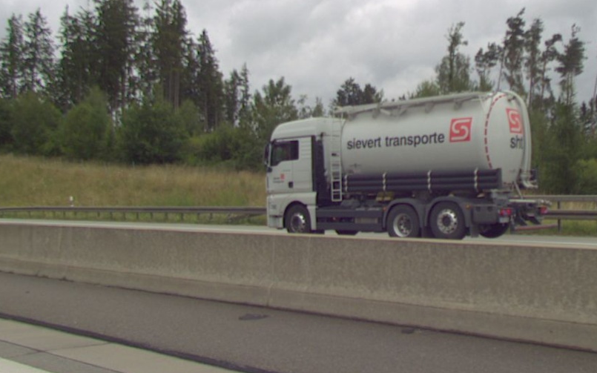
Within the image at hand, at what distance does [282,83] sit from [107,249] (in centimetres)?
4858

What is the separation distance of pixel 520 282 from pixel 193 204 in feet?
119

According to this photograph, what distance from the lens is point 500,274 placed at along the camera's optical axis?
23.2ft

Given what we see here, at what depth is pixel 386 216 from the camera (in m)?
19.4

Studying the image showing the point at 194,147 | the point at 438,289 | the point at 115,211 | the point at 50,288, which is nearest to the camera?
the point at 438,289

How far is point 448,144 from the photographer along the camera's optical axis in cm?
1823

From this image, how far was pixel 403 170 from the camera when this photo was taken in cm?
1936

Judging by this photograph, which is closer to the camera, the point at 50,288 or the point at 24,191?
the point at 50,288

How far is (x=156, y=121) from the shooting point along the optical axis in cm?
6705

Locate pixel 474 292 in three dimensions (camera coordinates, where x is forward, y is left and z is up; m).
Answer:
(7.22, -1.75, -1.02)

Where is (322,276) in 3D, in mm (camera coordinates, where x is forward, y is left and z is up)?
(8729, -290, -1026)

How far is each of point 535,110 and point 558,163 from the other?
131 cm

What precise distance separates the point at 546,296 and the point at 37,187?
60.1 meters

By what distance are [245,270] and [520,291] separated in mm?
3919

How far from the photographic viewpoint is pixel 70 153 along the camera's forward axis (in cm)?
7781

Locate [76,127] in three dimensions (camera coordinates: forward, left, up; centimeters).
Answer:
(8083, 2352, 608)

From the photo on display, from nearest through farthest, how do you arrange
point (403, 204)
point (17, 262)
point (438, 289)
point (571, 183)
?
point (438, 289) → point (17, 262) → point (571, 183) → point (403, 204)

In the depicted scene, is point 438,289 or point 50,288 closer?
point 438,289

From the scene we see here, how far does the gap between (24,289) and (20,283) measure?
16.0 inches

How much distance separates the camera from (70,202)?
53967 millimetres

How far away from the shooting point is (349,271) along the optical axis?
845 cm

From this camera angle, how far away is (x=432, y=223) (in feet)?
60.8

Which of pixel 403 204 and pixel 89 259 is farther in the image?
pixel 403 204
